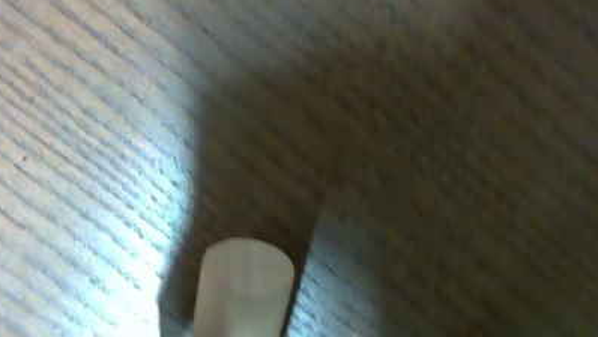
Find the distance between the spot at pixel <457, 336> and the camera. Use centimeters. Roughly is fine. About 9 centimeters
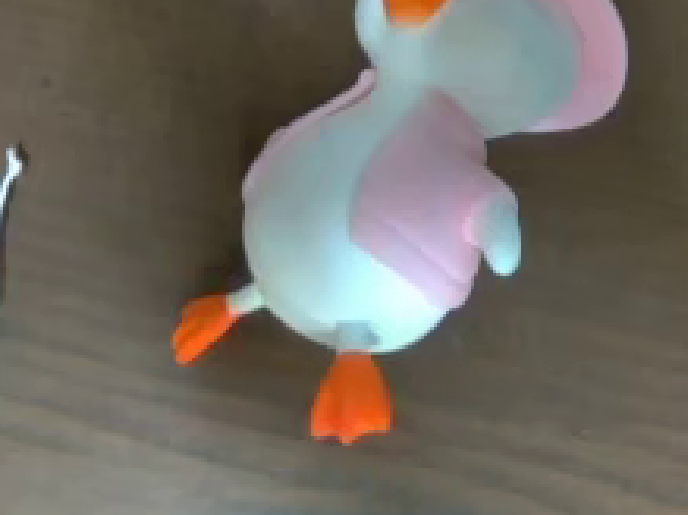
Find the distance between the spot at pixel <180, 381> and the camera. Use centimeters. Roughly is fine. About 25 centimeters
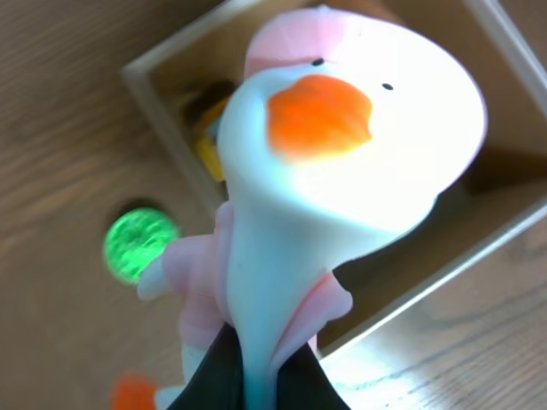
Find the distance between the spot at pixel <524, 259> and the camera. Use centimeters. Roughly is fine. About 31 centimeters
